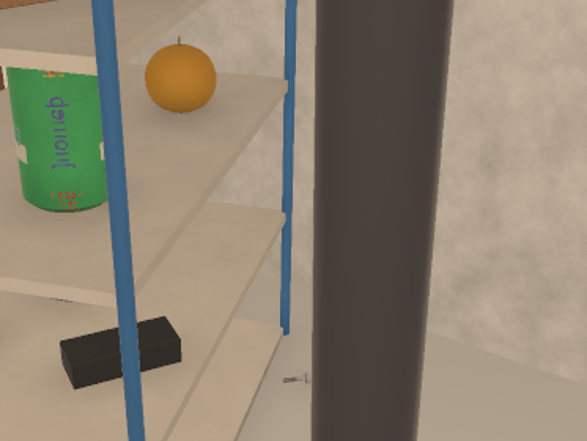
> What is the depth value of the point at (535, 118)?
1128 mm
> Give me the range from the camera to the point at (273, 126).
1349 mm
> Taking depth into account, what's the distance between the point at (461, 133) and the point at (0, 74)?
1586 mm
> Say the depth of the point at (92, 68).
589 mm
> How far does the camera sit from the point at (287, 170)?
1149 mm
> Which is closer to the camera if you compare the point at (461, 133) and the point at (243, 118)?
the point at (243, 118)
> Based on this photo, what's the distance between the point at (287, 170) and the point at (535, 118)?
310 mm
